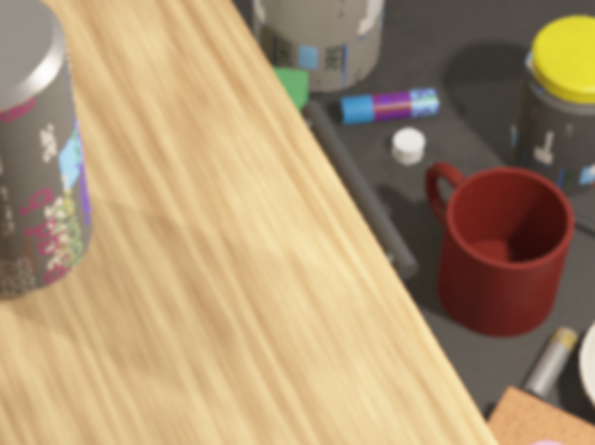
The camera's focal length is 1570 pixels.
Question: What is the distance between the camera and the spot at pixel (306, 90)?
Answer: 106.1 centimetres

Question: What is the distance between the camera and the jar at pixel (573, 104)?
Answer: 97.6 centimetres

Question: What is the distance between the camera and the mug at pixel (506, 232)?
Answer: 100.9 centimetres

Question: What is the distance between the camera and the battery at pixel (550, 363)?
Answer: 95.0 centimetres

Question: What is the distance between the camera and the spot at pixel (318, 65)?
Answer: 106.9 centimetres

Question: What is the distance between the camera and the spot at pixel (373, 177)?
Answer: 105.3 centimetres

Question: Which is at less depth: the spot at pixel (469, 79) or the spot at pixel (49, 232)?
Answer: the spot at pixel (49, 232)

